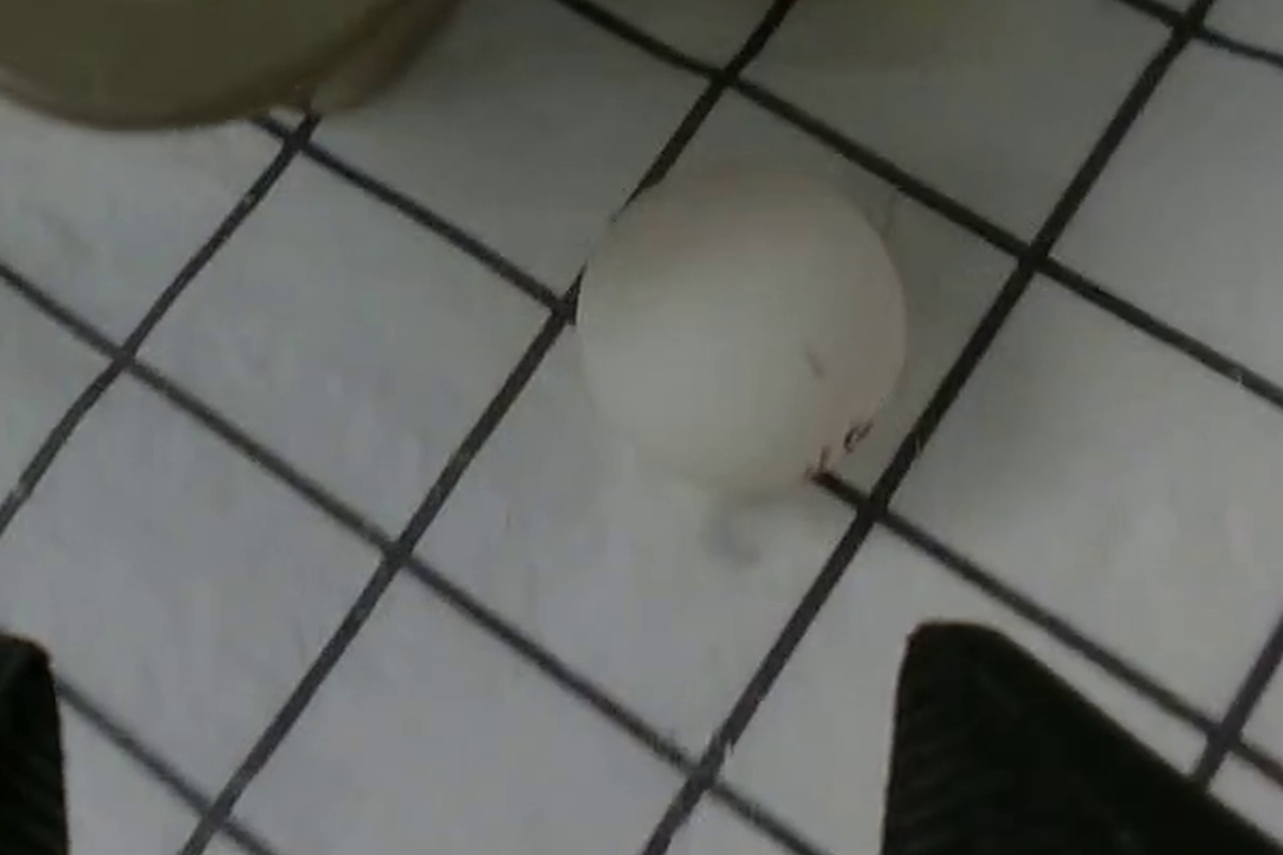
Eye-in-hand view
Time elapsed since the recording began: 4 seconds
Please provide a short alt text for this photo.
A pale, rounded object rests on a lined surface in front of a gripper.
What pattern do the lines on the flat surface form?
A grid of crossing lines
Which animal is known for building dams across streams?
The beaver
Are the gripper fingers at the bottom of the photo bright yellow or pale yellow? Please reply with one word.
Black
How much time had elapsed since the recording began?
4 seconds
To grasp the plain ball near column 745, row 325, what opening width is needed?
1.7 inches
